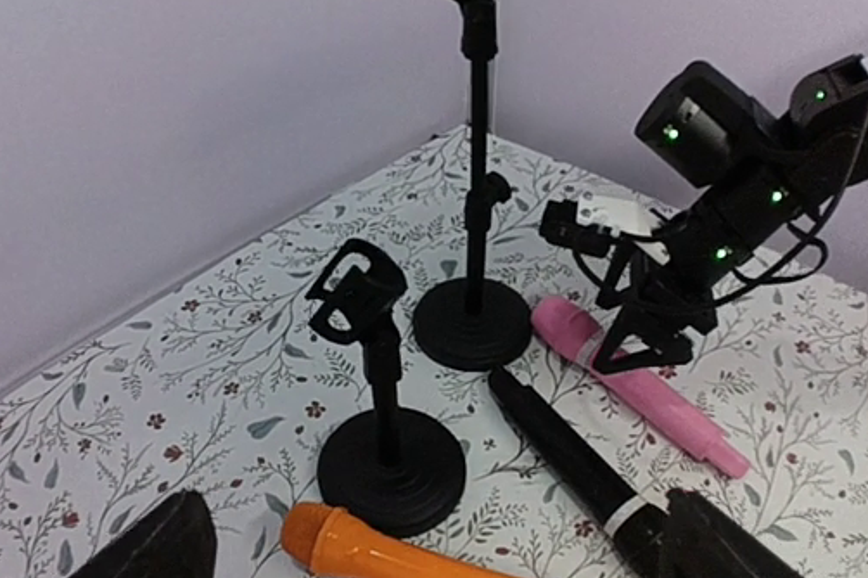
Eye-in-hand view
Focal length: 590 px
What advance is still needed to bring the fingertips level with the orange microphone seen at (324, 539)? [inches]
6.2in
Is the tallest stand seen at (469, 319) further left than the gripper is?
No
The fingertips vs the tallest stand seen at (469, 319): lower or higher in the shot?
Lower
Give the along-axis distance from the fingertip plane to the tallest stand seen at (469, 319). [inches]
15.2in
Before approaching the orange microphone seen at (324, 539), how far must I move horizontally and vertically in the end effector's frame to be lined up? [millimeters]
Left 69mm / down 233mm
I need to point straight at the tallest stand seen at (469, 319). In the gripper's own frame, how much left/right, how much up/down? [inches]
Right 1.3in / down 8.4in
